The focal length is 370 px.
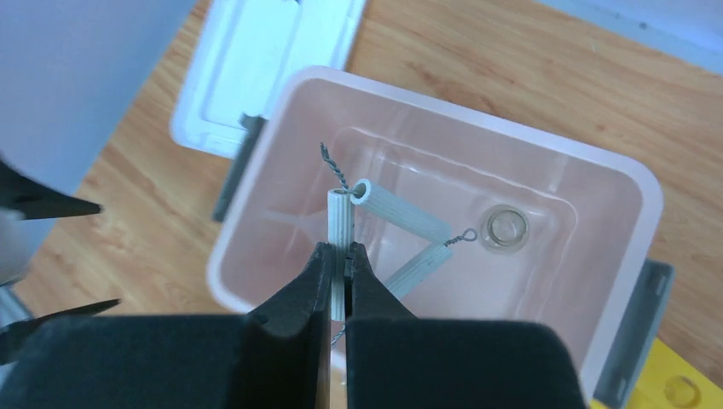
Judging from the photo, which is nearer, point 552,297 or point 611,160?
point 611,160

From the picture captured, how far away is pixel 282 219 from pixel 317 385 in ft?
1.005

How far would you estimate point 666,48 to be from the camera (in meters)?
0.370

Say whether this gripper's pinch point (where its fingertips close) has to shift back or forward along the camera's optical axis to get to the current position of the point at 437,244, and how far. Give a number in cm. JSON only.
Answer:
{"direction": "forward", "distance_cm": 2.1}

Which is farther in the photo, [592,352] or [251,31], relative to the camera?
[251,31]

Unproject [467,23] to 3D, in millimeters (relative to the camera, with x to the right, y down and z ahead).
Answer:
(128, -209, 426)

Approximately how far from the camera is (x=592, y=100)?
38.0 centimetres

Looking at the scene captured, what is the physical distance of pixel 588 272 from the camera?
28.5cm

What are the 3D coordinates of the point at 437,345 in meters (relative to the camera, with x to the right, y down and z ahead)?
(0.007, 0.012, 0.032)

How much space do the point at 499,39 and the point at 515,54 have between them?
0.026 metres

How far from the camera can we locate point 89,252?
520 millimetres

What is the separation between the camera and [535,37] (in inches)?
15.93

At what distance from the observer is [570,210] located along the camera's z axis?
1.204 feet

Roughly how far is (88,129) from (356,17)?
0.439 m

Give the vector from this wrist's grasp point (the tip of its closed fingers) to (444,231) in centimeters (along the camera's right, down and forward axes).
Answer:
(4.5, -0.6, 1.8)

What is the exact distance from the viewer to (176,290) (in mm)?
475

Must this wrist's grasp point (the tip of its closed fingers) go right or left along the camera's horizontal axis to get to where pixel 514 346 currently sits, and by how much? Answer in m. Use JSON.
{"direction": "right", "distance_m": 0.019}

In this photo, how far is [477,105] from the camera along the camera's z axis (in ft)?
1.342

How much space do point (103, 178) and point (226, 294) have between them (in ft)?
1.218

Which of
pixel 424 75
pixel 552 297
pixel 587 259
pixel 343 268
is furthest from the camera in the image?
pixel 424 75

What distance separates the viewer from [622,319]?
250mm

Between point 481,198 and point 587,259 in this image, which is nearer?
point 587,259

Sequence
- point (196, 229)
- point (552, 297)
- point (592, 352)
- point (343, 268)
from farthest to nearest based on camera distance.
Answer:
point (196, 229), point (552, 297), point (592, 352), point (343, 268)

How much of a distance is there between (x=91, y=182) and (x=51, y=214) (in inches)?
10.53

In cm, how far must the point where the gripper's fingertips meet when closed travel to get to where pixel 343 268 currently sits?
4.0

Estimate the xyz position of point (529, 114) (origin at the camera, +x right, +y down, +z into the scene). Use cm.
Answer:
(18.5, -9.5, 39.4)

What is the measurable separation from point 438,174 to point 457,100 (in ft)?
0.289
